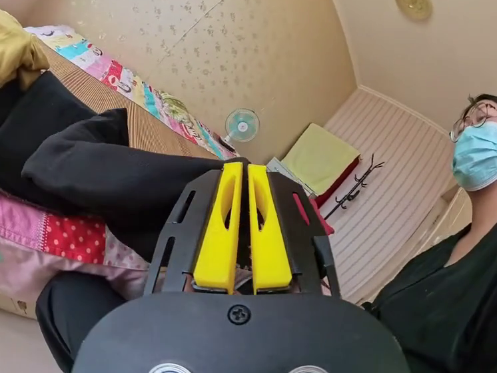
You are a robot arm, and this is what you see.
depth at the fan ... 192 centimetres.
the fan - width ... 35 centimetres.
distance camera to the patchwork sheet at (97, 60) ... 89 centimetres.
